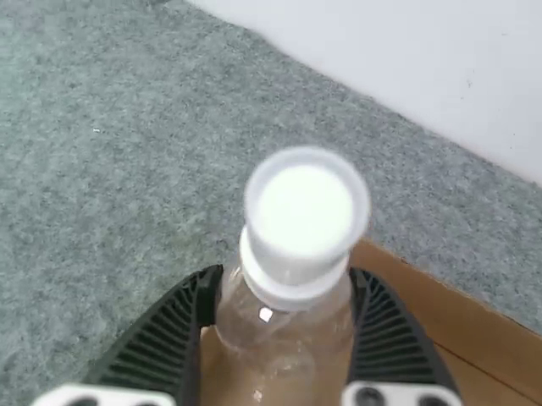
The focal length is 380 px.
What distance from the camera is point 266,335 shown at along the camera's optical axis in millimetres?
115

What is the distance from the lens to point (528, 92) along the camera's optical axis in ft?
0.74

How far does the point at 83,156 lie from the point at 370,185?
16.5cm

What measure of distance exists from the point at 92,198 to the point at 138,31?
136mm

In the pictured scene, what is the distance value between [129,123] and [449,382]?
0.21m

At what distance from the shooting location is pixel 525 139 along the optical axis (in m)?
0.25

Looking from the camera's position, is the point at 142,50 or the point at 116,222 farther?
the point at 142,50

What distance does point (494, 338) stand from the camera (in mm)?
178

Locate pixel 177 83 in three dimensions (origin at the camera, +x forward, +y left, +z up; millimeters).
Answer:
(249, 66, 78)

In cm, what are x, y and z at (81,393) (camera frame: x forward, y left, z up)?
(7.6, 3.9, -3.8)

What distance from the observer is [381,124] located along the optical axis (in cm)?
25.3

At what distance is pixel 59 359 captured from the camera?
0.16 meters

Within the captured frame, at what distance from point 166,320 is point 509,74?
0.23 meters

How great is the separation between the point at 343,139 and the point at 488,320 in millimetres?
128

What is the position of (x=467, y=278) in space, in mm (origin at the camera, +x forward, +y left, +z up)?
(205, -101, -40)

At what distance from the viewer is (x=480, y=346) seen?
0.18m

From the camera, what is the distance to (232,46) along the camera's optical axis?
10.76 inches

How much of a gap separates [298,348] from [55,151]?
0.18 metres

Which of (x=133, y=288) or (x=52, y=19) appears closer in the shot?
(x=133, y=288)

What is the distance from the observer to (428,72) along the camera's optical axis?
25.2 cm

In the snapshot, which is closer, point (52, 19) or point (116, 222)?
point (116, 222)
